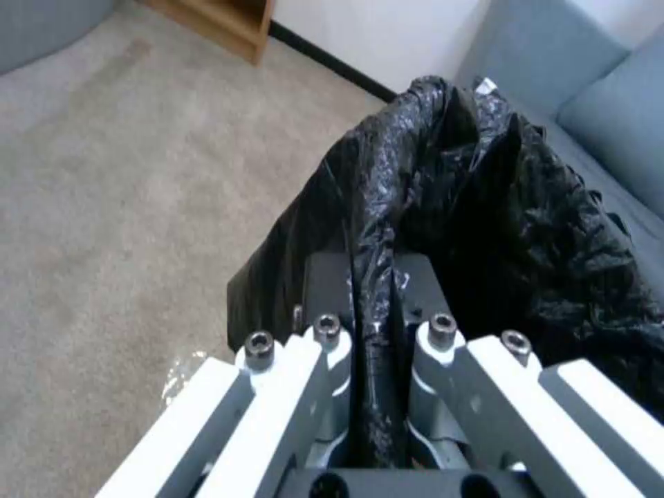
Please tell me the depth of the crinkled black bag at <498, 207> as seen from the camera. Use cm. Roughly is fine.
20
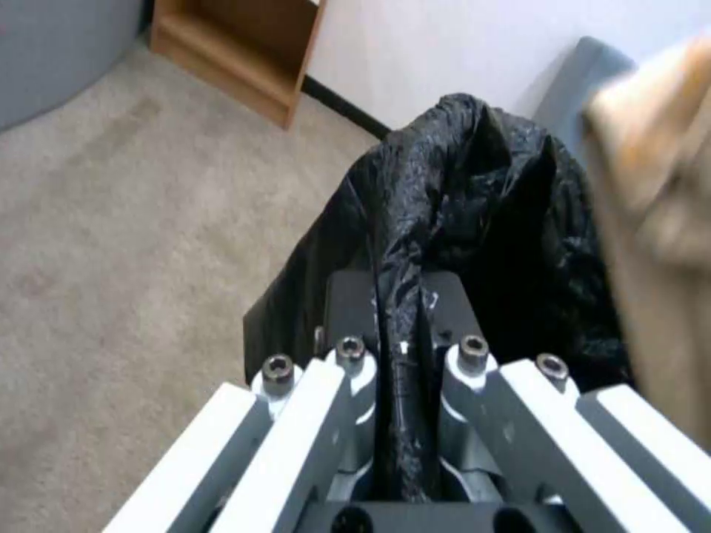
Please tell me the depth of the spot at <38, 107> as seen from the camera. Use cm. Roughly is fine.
62
